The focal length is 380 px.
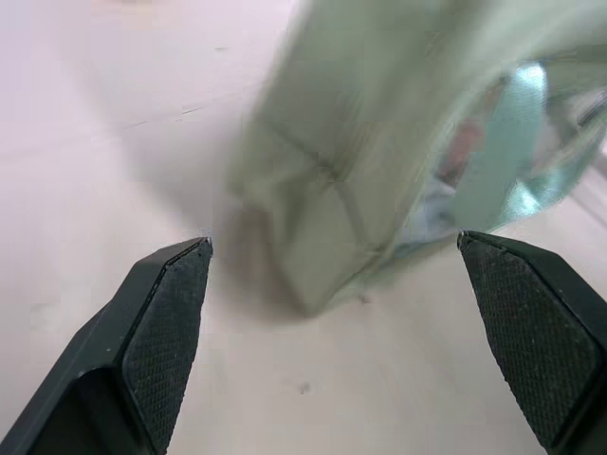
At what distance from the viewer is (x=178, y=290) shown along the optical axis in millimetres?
79

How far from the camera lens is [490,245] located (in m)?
0.090

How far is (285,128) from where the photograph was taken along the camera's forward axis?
6.21 inches

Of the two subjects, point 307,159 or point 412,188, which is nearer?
point 412,188

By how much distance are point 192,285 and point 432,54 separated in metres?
0.097

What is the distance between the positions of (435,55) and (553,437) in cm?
10.2

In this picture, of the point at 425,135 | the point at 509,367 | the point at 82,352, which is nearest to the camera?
the point at 82,352

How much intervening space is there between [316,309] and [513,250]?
12.5cm

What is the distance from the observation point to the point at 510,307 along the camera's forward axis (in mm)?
79

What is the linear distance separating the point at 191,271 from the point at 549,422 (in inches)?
3.08

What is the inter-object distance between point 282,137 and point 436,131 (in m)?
0.070

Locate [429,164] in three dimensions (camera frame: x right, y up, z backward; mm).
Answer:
(38, 19, -115)

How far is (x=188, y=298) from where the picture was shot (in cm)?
8.4

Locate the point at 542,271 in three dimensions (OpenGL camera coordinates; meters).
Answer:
(0.046, -0.009, -0.072)

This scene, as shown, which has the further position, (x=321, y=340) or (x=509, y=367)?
(x=321, y=340)

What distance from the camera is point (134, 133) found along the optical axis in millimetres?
244

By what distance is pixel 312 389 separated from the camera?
7.07 inches

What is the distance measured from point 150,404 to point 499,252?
3.08 inches

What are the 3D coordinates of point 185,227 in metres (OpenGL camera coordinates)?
(-0.068, 0.000, -0.213)

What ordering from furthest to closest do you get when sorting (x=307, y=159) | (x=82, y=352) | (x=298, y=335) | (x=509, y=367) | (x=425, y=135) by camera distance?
1. (x=298, y=335)
2. (x=307, y=159)
3. (x=425, y=135)
4. (x=509, y=367)
5. (x=82, y=352)

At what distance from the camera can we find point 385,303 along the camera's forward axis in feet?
0.690

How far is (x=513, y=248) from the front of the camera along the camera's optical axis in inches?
3.18
